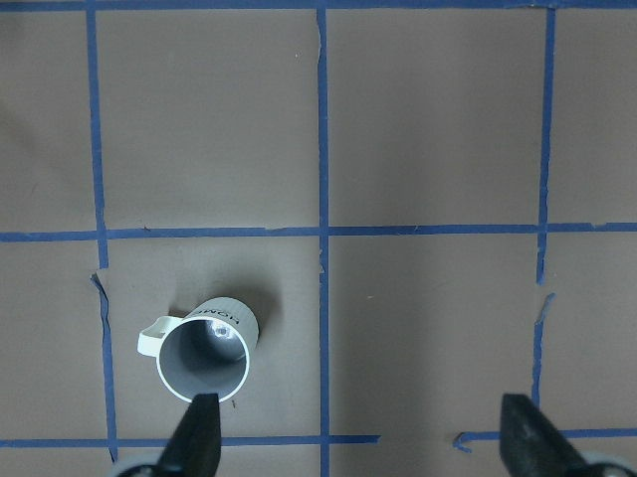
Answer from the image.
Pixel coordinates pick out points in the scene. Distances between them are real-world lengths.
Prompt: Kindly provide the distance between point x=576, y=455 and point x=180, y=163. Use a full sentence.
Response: Measured in 3D, the distance from point x=576, y=455 to point x=180, y=163 is 0.456 m.

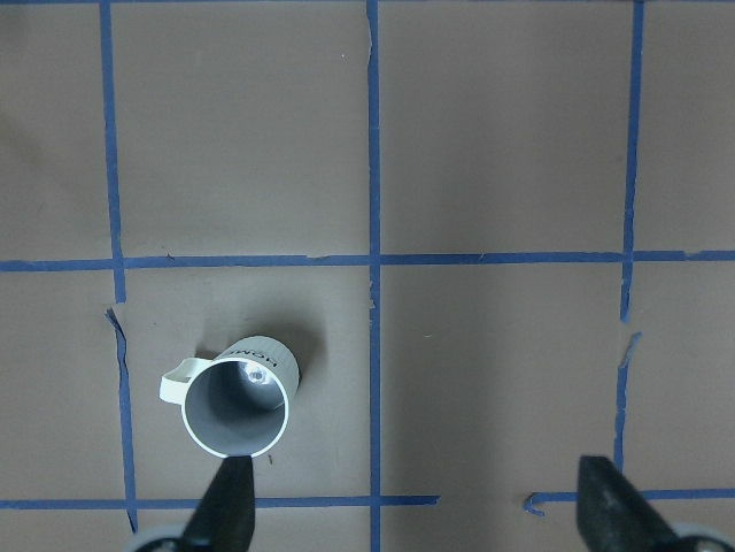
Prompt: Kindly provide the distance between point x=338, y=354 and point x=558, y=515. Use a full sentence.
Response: Measured in 3D, the distance from point x=338, y=354 to point x=558, y=515 is 0.272 m.

